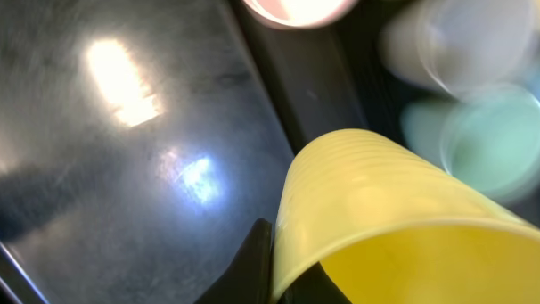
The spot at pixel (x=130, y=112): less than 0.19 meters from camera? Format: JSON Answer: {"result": false}
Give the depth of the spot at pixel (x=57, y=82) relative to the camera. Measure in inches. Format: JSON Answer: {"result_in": 9.5}
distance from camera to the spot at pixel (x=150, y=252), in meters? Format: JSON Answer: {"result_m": 0.286}
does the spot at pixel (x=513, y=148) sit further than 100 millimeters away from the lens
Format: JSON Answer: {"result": true}
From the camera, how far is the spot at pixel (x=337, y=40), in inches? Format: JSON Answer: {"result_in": 10.0}
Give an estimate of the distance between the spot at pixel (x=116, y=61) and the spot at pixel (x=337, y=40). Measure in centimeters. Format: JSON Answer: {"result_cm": 19.2}
